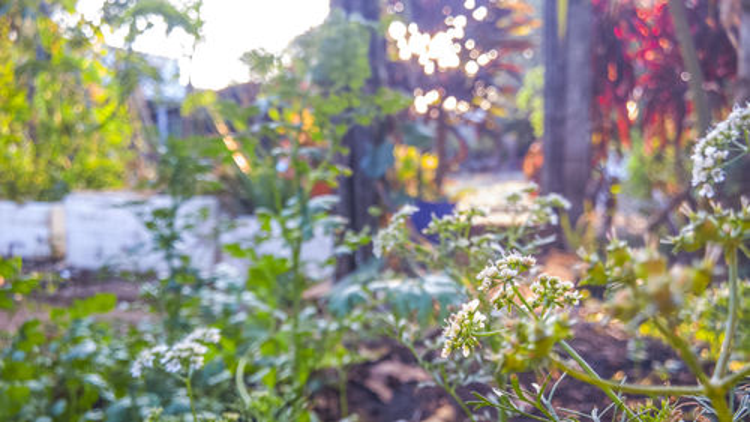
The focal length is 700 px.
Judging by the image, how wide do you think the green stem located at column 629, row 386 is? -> About 0.3 centimetres.
